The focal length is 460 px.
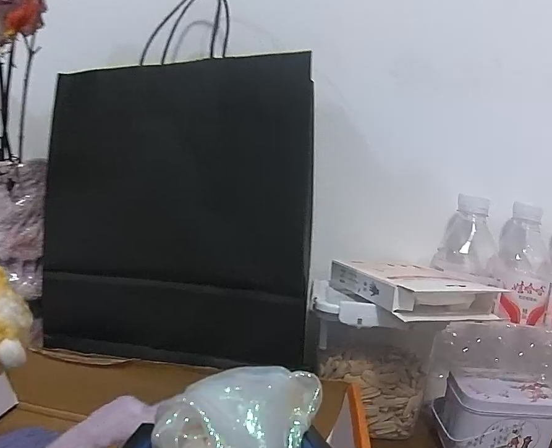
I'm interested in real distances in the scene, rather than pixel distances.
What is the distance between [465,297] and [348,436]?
138mm

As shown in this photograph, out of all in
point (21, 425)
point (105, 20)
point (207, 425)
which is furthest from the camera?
point (105, 20)

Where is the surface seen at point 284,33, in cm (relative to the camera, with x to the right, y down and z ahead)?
(1.3, -20.9, 47.1)

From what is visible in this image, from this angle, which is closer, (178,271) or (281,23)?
(178,271)

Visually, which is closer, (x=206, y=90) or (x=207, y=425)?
(x=207, y=425)

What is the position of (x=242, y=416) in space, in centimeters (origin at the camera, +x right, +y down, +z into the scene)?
(-0.9, 5.1, 11.3)

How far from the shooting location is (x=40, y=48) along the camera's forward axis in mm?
510

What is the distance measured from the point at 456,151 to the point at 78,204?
14.86 inches

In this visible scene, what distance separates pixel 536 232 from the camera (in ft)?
1.398

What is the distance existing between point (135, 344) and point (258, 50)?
330 millimetres

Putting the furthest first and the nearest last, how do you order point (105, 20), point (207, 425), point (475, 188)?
point (105, 20)
point (475, 188)
point (207, 425)

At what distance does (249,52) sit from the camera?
0.479 m

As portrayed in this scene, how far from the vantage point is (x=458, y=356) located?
39.8 cm

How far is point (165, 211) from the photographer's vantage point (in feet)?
1.263

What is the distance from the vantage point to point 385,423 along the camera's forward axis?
1.198 ft

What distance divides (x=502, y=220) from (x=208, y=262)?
0.309 metres

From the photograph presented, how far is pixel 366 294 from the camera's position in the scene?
0.367m

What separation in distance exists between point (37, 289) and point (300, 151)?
0.286 m

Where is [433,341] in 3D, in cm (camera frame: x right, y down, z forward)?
(13.4, 9.3, 36.3)

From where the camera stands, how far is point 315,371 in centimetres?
38.4

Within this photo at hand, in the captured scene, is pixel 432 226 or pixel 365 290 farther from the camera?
pixel 432 226

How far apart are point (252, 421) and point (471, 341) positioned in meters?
0.354

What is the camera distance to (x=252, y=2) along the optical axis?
47.4cm
